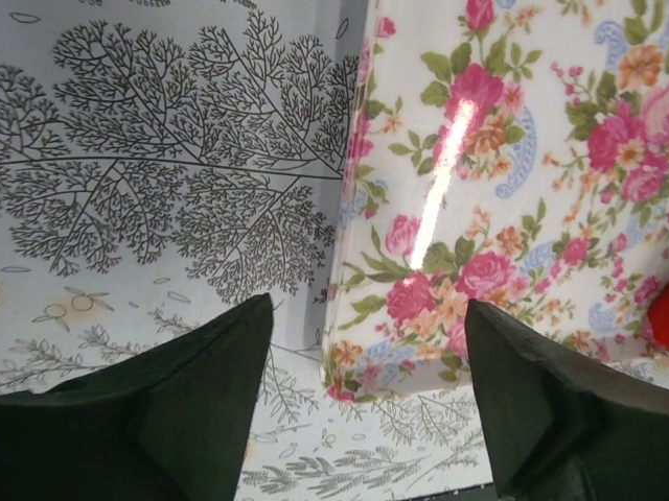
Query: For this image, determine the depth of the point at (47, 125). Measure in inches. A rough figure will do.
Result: About 6 in.
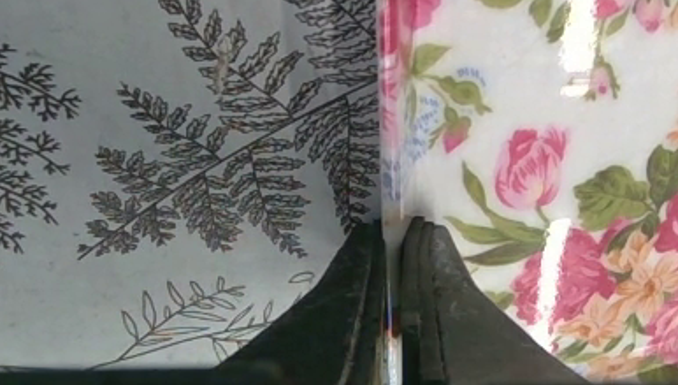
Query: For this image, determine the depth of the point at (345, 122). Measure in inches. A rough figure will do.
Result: About 5 in.
